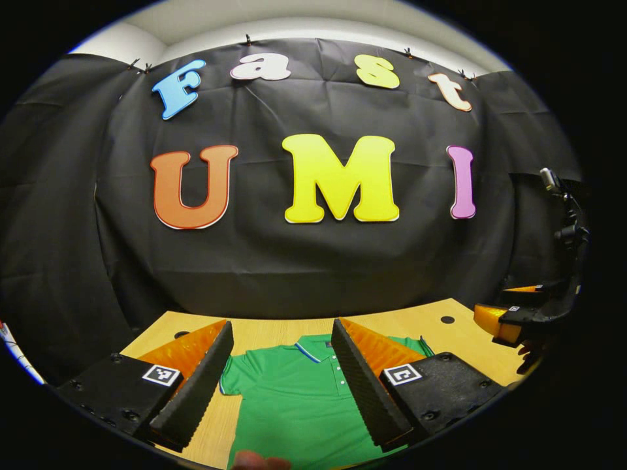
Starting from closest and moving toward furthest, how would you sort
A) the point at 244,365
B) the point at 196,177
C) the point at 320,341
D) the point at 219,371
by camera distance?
1. the point at 219,371
2. the point at 244,365
3. the point at 320,341
4. the point at 196,177

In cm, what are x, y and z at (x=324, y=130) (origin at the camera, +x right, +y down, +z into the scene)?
(4.2, -36.0, 56.1)

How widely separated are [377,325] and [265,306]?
13.73 inches

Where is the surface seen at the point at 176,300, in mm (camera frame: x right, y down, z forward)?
(-455, 253, 559)

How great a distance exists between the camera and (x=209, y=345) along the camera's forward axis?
0.313ft

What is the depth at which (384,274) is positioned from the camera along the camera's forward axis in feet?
2.037

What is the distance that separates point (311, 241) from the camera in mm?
586

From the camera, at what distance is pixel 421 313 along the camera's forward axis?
0.585 meters

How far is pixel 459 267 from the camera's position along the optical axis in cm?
63.8

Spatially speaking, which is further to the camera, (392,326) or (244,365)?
(392,326)

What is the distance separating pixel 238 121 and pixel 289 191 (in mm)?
319

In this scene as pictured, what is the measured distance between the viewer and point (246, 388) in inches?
11.47

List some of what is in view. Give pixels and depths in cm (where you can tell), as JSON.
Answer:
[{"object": "black cloth wall", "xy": [275, 261], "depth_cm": 58.7}, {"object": "wooden bench", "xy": [275, 329], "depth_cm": 53.7}, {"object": "stand", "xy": [569, 211]}, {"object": "green polo shirt", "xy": [289, 398]}]

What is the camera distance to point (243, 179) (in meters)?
0.558

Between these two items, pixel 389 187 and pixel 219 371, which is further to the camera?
pixel 389 187

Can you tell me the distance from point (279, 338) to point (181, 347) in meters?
0.476

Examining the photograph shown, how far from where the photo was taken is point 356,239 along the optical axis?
59.5 cm

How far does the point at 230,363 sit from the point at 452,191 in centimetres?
85.0
